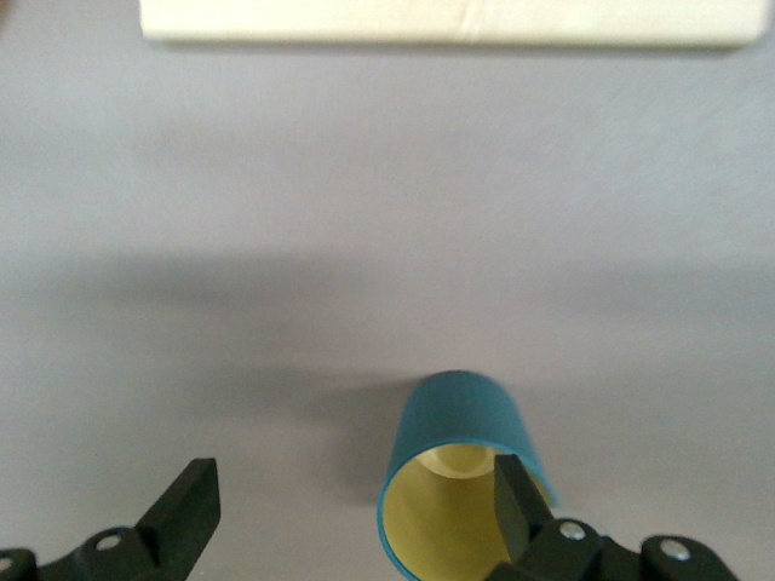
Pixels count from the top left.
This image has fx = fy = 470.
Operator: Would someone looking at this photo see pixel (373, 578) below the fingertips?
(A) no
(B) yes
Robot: B
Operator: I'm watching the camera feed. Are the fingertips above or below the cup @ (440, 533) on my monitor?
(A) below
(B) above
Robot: B
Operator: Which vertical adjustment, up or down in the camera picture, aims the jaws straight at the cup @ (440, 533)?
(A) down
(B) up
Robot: A
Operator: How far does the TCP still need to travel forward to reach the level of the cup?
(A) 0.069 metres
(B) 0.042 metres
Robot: A
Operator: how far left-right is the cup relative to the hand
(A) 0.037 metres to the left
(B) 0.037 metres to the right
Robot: B
